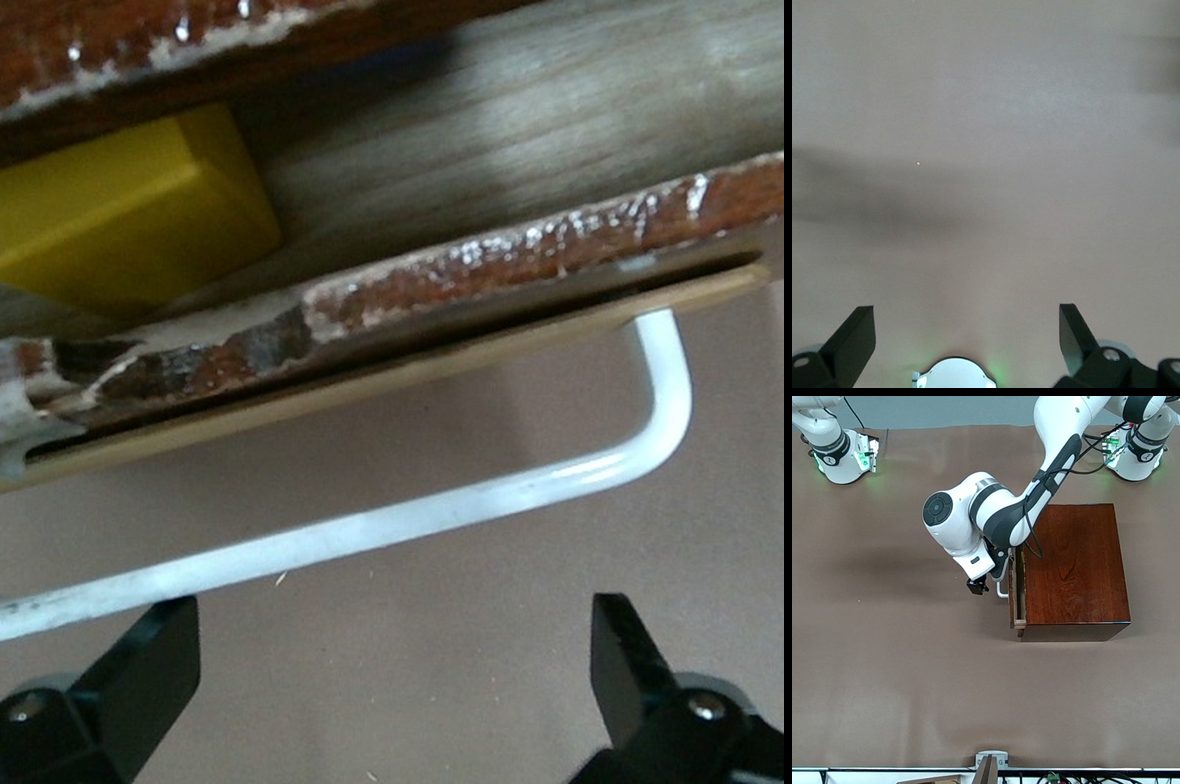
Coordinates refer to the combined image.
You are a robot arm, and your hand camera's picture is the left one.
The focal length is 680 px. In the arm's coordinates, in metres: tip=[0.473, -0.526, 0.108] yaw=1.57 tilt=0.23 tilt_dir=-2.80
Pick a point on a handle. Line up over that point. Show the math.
Handle: at (395, 515)
Going straight down, the gripper lands at: (434, 560)
Error right in the image ~ 0.006 m, after correcting for the viewing angle (in raw pixels, the point is left of the landing spot)
Error up in the image ~ 0.030 m
Image right, in the arm's axes = (cos(yaw), sin(yaw)) = (cos(1.57), sin(1.57)) = (0.001, 1.000)
Image up, in the arm's axes = (-sin(yaw), cos(yaw)) = (-1.000, 0.001)
Move = error right * image right + error up * image up = 0.006 * (0.001, 1.000) + 0.030 * (-1.000, 0.001) = (-0.030, 0.006) m
Goal = tip + move = (0.473, -0.526) + (-0.030, 0.006) = (0.443, -0.520) m
Distance to move = sqrt((-0.030)**2 + 0.006**2) = 0.031 m
Lined up before the move (within 0.02 m)? 0.031 >= 0.02, so no
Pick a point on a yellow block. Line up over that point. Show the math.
Yellow block: at (110, 211)
Going straight down, the gripper lands at: (434, 560)
Error right in the image ~ -0.038 m
Error up in the image ~ 0.084 m
Image right, in the arm's axes = (cos(yaw), sin(yaw)) = (cos(1.57), sin(1.57)) = (0.001, 1.000)
Image up, in the arm's axes = (-sin(yaw), cos(yaw)) = (-1.000, 0.001)
Move = error right * image right + error up * image up = -0.038 * (0.001, 1.000) + 0.084 * (-1.000, 0.001) = (-0.084, -0.038) m
Goal = tip + move = (0.473, -0.526) + (-0.084, -0.038) = (0.389, -0.564) m
Distance to move = sqrt((-0.084)**2 + (-0.038)**2) = 0.092 m
Lined up before the move (within 0.02 m)? 0.092 >= 0.02, so no
